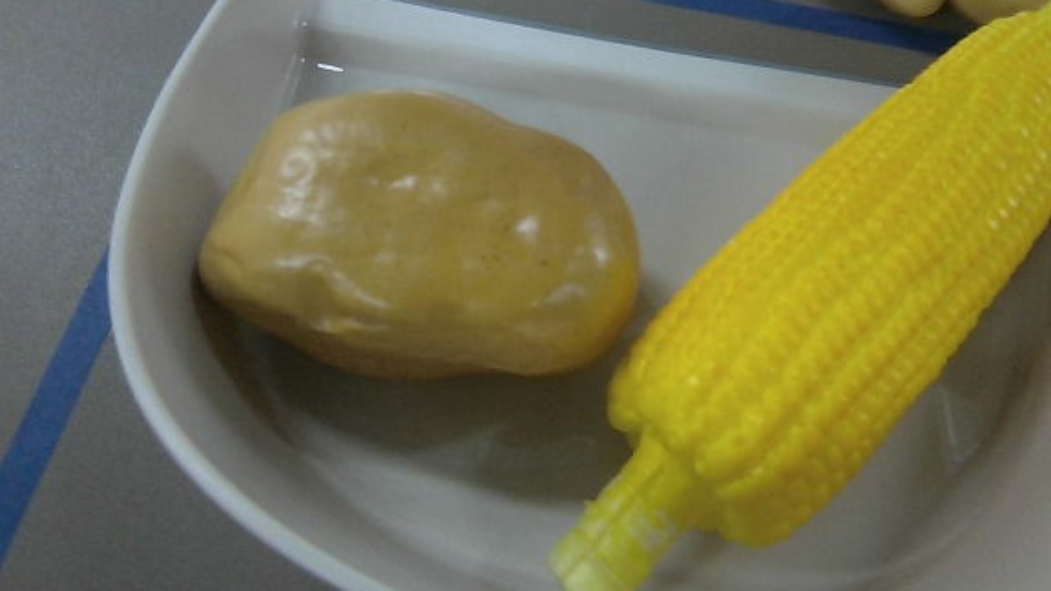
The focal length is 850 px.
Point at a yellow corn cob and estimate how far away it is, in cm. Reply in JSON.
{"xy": [785, 362], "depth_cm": 16.2}
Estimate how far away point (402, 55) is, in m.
0.245
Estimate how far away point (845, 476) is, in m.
0.165
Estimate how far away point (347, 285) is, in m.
0.166
